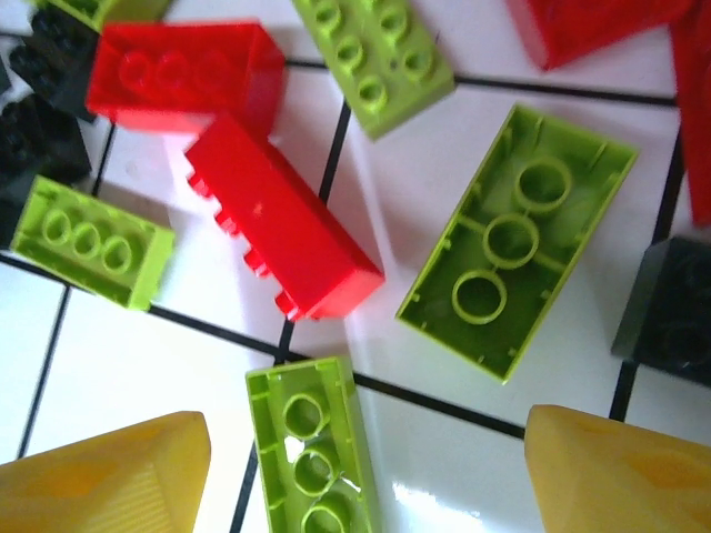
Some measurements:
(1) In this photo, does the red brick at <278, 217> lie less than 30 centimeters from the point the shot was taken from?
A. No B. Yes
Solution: B
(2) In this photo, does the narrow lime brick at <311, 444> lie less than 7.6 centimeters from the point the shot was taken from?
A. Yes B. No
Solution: B
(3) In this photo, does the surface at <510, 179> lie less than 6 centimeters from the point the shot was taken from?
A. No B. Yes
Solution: A
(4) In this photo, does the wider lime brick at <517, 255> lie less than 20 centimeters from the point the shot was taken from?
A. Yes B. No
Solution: A
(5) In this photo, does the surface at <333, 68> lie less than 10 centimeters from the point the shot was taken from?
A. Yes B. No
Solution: B
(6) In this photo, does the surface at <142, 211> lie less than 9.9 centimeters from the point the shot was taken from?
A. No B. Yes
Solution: A
